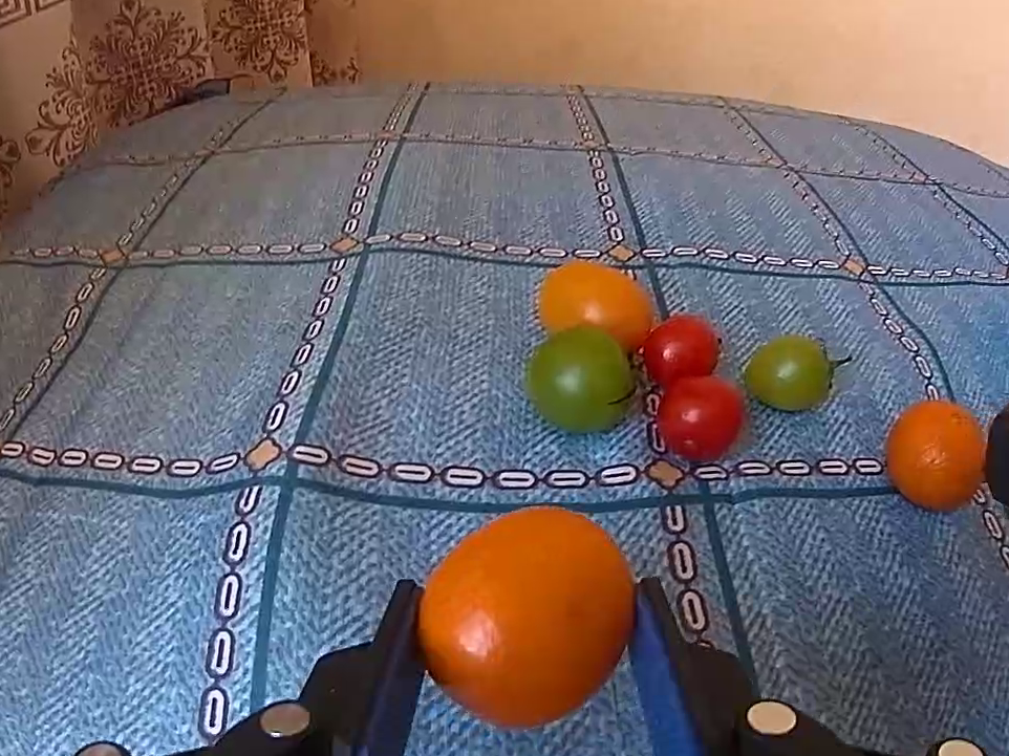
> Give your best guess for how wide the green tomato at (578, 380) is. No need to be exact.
around 33 millimetres
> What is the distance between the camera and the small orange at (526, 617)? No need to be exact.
around 98 millimetres
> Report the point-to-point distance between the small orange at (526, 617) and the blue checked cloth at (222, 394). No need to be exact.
around 164 millimetres
